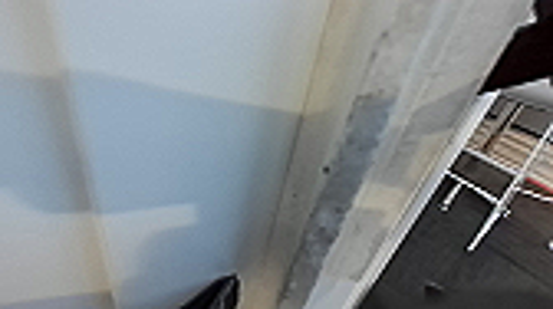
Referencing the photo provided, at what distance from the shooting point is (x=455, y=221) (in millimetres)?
1681

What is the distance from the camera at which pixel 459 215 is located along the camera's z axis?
1.730m

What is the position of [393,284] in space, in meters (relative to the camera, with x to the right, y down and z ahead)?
(0.524, 0.531, 1.278)

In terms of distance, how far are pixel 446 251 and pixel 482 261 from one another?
177 mm

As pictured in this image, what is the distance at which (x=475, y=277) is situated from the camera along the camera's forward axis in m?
1.375

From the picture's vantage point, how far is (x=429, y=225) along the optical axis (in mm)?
1626

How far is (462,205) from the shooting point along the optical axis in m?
1.817

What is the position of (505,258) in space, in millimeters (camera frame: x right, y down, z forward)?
(1190, 491, 1501)

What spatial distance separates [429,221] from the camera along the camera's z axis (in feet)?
5.401

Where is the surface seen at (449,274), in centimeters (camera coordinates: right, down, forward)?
(82.2, 52.3, 136.7)

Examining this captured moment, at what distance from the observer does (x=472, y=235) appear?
1611 millimetres

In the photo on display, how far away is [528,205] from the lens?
194.2 cm

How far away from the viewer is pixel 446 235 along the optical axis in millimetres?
1581
